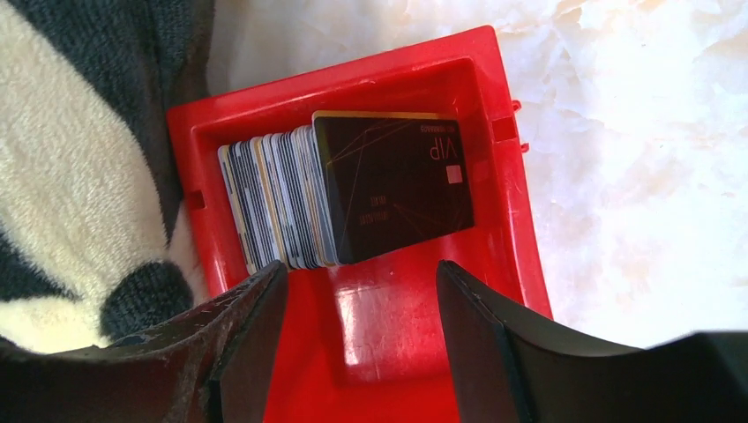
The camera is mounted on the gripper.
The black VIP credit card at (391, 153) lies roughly 4.5 cm from the fingertips.
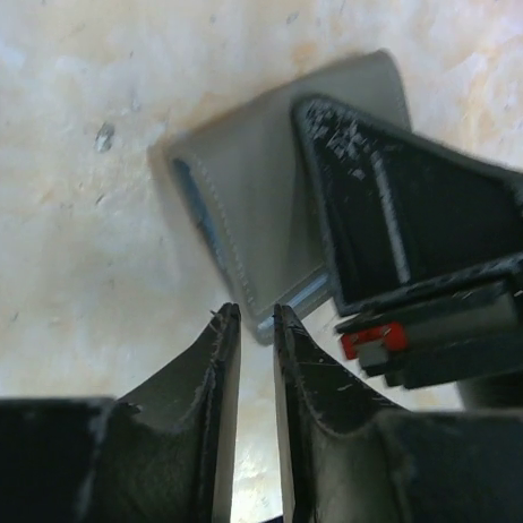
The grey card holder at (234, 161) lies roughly 5.4 cm from the fingertips.
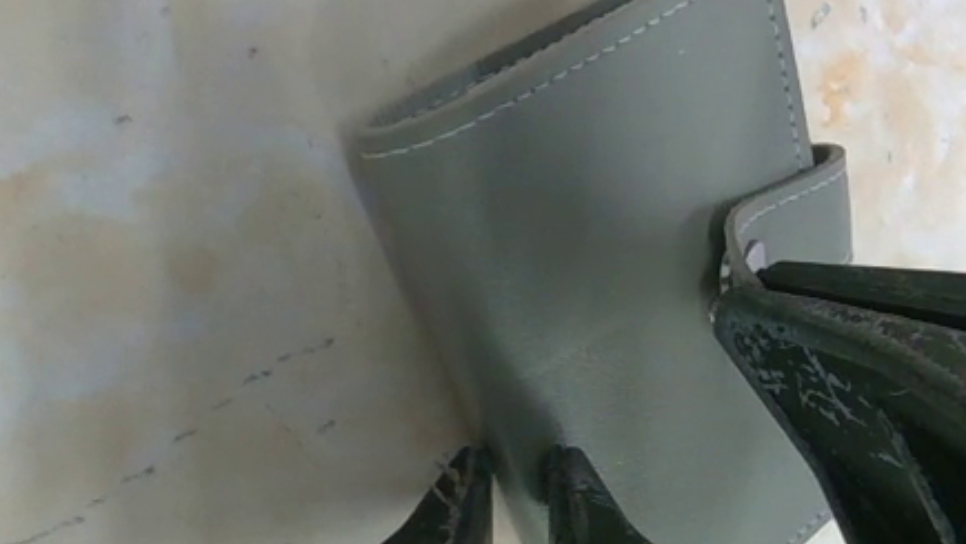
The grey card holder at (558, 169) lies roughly 4.6 cm from the fingertips.
